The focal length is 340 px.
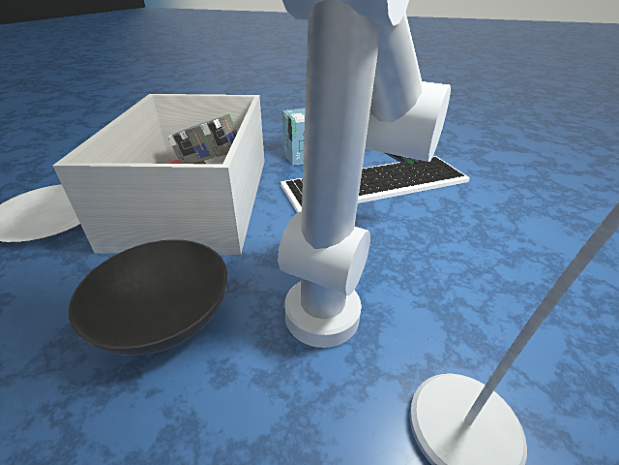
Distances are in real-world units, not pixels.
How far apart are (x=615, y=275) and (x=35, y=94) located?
6.294ft

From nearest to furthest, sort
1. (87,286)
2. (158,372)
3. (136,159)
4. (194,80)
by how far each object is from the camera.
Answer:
(158,372) < (87,286) < (136,159) < (194,80)

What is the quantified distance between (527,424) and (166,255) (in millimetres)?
530

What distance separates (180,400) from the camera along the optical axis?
0.403 metres

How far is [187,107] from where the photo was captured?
0.821 meters

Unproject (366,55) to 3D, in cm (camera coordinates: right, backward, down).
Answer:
(4.7, -28.5, -14.6)

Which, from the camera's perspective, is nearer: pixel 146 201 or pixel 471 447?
pixel 471 447

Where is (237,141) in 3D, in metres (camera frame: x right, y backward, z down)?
(-0.123, -0.587, -0.154)

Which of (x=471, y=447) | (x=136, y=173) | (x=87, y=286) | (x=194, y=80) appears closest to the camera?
(x=471, y=447)

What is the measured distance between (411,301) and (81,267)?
54.6 centimetres

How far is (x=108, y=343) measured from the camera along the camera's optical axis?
1.430ft

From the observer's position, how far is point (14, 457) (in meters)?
0.354

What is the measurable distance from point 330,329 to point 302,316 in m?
0.042

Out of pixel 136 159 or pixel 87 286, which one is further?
pixel 136 159

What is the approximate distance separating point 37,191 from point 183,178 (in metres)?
0.463

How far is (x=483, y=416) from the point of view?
1.228 feet

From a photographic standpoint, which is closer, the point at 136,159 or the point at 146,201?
the point at 146,201

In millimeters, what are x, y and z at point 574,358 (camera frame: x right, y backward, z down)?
(347, -452, 166)

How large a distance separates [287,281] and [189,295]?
154mm

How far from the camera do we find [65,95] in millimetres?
1382

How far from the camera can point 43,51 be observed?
2.116 meters

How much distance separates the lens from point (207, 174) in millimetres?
517

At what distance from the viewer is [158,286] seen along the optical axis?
538 mm
